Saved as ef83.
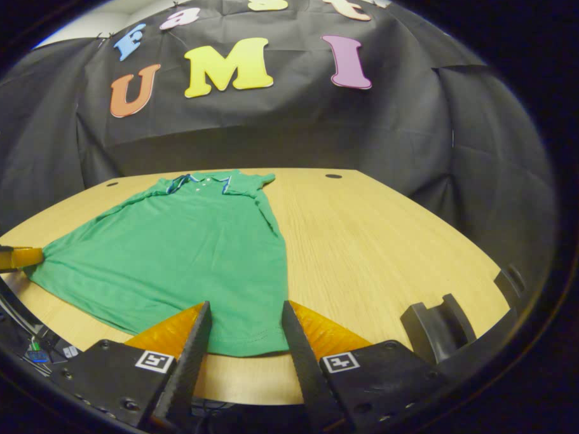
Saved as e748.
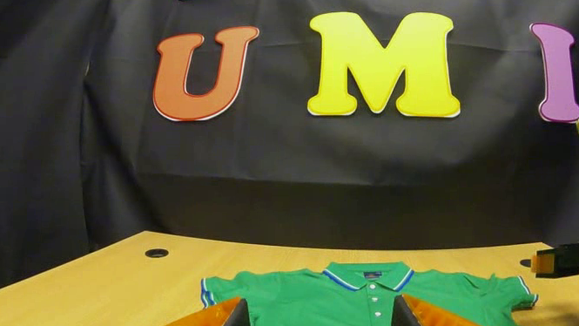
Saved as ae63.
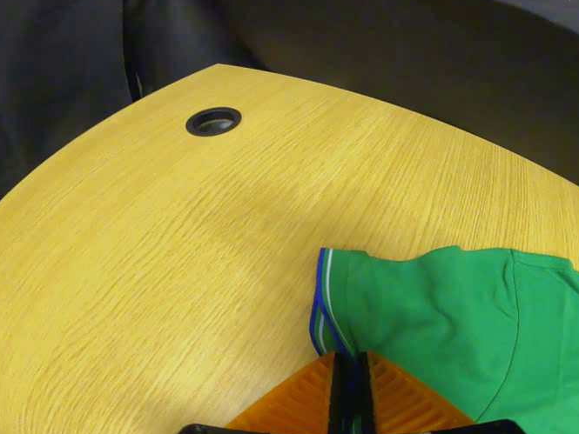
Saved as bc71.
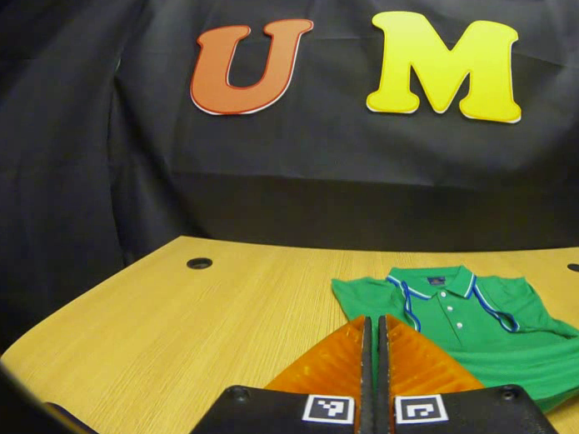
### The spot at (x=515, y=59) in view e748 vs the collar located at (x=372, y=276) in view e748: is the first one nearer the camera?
no

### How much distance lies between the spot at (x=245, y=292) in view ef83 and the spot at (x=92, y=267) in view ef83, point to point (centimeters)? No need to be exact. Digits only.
20

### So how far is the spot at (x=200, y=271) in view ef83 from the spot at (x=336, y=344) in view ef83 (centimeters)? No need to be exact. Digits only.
17

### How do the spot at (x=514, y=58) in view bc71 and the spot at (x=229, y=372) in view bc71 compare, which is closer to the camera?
spot at (x=229, y=372) in view bc71

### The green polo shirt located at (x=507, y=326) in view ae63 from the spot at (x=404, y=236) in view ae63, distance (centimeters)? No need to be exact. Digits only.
10

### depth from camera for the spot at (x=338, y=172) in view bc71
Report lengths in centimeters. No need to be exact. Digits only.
52

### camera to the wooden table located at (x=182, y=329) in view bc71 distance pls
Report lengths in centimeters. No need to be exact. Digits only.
34

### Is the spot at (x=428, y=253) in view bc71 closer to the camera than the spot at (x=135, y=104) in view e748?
yes

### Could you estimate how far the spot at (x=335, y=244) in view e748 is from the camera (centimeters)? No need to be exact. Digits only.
61

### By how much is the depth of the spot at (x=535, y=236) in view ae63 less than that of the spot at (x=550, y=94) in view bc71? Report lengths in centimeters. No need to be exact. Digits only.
19

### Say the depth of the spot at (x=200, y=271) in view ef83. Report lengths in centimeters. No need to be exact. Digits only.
20

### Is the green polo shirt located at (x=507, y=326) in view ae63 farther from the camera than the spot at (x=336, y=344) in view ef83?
yes

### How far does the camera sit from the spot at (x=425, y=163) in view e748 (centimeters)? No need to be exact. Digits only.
56

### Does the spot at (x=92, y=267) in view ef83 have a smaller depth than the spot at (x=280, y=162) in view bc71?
yes

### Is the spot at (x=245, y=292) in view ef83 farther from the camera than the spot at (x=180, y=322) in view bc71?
no

